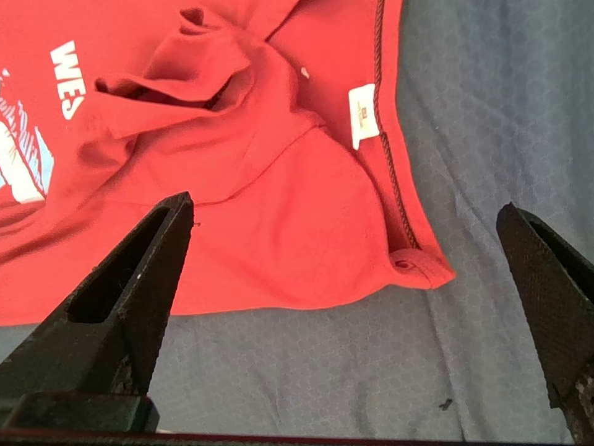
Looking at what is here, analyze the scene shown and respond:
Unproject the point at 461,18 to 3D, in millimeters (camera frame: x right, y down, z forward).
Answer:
(79, -98, 186)

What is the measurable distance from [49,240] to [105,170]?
8.4 centimetres

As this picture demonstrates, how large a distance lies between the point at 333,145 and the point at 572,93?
11.2 centimetres

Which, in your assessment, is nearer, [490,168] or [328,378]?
[490,168]

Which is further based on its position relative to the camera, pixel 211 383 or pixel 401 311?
pixel 211 383

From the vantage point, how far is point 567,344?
7.9 centimetres

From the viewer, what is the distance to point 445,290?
0.683 feet

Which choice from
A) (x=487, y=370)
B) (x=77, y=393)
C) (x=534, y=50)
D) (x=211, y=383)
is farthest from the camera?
(x=211, y=383)

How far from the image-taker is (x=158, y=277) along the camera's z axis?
0.09 meters

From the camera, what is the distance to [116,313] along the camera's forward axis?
0.08 meters

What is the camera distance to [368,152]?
8.06 inches

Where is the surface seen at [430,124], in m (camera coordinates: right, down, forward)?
(0.068, -0.050, 0.198)

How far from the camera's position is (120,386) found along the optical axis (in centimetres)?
7.8

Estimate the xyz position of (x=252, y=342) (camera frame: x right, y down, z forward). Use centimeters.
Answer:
(-2.9, 7.8, 26.2)

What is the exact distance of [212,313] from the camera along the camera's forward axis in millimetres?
261

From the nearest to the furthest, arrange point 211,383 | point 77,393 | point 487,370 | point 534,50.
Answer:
point 77,393
point 534,50
point 487,370
point 211,383

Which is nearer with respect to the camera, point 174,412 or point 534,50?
point 534,50

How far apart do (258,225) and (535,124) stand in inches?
5.95

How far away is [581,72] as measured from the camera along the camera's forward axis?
0.17 metres

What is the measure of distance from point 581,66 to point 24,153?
0.35m

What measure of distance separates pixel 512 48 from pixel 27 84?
0.31 metres

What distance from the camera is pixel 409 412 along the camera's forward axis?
23.6cm

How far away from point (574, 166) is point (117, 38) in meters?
0.27
